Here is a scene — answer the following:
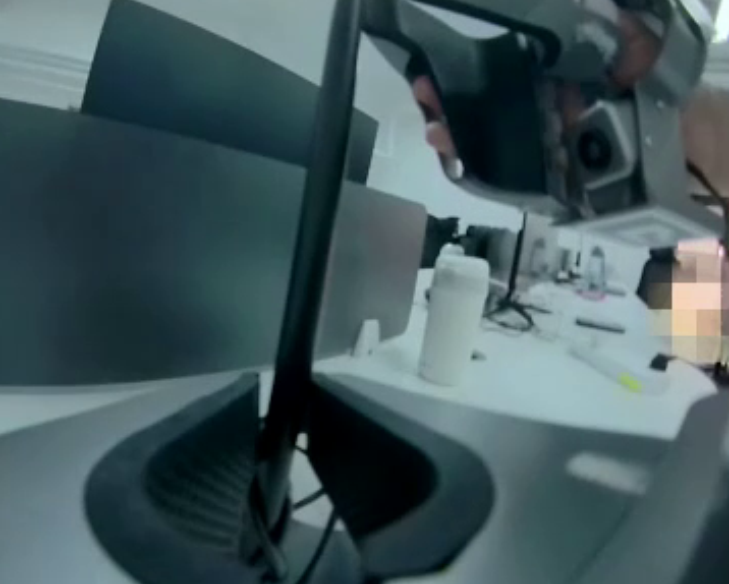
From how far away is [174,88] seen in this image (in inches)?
12.16

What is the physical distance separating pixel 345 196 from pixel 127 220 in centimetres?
26.8

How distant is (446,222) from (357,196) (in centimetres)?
299.8

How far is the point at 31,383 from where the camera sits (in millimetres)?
173

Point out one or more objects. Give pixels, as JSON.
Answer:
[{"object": "thin cable", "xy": [320, 546]}]

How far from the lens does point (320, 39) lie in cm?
310.0

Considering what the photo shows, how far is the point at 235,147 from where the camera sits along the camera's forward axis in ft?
1.386

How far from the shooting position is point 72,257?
17.5 cm

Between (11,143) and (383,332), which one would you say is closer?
(11,143)

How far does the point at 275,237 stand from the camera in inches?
12.86

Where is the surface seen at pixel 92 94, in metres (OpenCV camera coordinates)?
(-0.327, -0.240, 0.229)

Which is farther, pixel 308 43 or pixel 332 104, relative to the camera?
pixel 308 43

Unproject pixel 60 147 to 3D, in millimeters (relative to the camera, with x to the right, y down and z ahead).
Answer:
(-226, -104, 140)

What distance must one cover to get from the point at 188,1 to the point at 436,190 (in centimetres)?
403.7

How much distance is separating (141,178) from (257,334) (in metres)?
0.219

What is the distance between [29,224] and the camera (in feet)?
0.461

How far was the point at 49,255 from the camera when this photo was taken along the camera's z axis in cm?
16.0
